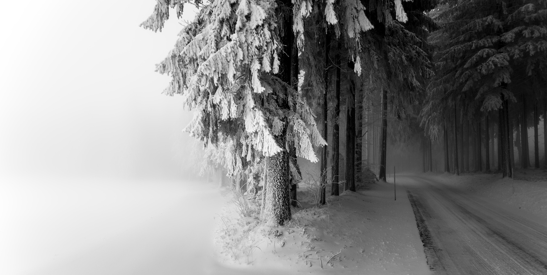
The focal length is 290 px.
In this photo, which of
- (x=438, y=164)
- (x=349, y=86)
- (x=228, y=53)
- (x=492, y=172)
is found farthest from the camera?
(x=438, y=164)

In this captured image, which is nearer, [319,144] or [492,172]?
[319,144]

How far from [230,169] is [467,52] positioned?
50.6 feet

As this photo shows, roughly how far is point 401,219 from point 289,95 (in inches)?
224

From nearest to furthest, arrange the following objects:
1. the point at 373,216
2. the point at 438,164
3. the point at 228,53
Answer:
the point at 228,53 → the point at 373,216 → the point at 438,164

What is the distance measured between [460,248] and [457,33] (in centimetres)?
1412

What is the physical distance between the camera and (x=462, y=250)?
6.13 meters

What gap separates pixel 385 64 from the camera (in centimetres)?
948

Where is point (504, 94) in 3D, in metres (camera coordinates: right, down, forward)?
(11.87, -2.21, 14.33)

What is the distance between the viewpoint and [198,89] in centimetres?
567

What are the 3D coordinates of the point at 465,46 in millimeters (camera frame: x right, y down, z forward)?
(9933, -4732, 14427)

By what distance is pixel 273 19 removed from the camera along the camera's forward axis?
18.0 feet

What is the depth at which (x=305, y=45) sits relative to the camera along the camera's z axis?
24.4 feet

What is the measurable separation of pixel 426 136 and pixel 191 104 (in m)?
25.2

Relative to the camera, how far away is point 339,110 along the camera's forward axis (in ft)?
38.3

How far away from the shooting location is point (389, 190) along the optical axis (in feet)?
50.8

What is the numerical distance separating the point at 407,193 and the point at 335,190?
5770mm

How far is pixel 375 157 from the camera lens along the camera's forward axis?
1455 inches

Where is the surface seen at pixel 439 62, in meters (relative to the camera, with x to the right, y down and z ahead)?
(10.18, -4.59, 17.14)

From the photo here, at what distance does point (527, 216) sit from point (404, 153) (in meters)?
33.9

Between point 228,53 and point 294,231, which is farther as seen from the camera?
point 294,231

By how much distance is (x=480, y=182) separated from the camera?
16204mm

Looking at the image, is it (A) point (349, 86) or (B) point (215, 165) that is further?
(A) point (349, 86)
